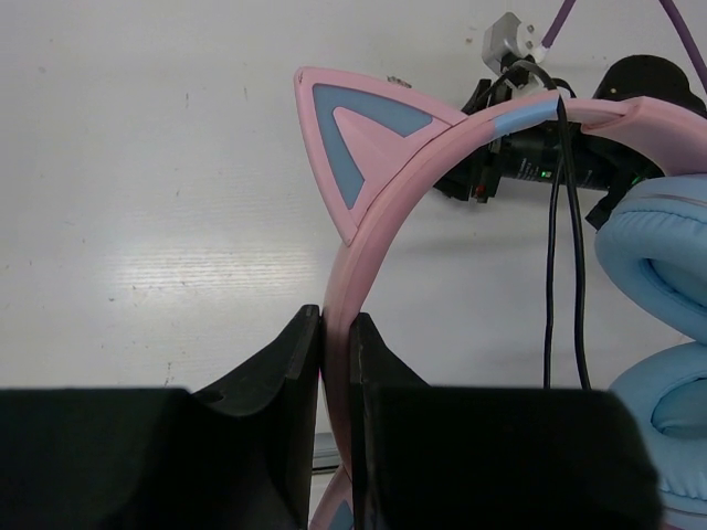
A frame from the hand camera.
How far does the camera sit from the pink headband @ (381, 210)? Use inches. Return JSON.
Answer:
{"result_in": 5.0}
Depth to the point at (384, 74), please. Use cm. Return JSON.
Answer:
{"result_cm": 49.7}
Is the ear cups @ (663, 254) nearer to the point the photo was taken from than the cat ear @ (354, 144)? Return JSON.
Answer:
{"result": false}
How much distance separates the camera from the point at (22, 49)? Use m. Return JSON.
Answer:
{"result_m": 0.458}
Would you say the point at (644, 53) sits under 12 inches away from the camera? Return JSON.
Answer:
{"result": false}
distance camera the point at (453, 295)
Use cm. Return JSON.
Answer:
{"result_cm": 49.0}
